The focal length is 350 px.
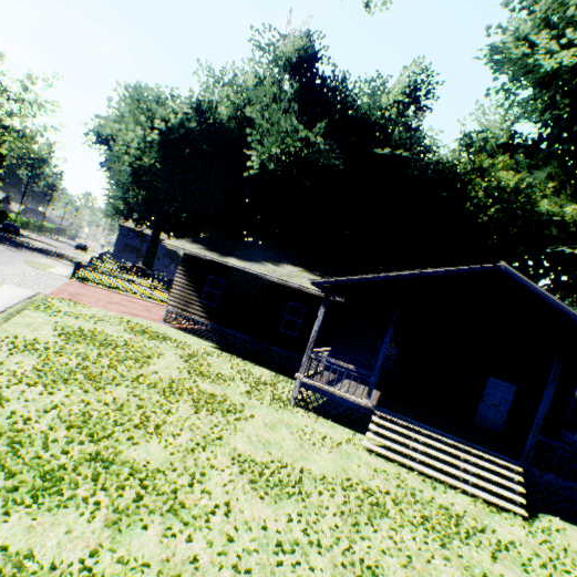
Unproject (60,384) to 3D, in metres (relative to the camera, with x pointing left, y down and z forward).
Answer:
(5.31, 2.27, 8.24)

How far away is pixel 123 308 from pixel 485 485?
20082 mm

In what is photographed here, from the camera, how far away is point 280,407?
38.9ft

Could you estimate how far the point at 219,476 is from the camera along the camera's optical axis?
21.1 ft

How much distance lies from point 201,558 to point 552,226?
84.0 ft

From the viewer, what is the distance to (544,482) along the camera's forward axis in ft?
33.2

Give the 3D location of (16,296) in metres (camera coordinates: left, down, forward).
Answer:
(11.51, 0.38, 15.24)

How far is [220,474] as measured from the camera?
6.49 meters

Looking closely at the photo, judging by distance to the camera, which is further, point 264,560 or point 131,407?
point 131,407

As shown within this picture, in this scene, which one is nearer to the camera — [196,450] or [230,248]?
[196,450]

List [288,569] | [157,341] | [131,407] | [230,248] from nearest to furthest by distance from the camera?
[288,569], [131,407], [157,341], [230,248]

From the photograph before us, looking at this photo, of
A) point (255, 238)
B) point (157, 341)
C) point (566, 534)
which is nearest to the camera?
point (566, 534)

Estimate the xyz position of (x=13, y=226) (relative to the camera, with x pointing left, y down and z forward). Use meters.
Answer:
(40.81, -9.03, 54.30)

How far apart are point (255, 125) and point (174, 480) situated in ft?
82.0

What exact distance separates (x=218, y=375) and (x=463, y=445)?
28.3 feet

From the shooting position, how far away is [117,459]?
601 centimetres

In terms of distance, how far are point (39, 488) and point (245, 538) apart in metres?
2.92

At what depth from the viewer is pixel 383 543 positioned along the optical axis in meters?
5.94

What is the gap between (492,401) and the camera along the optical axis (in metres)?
15.1

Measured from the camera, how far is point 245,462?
7298 mm

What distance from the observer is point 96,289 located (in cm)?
2587

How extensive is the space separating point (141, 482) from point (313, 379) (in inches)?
339
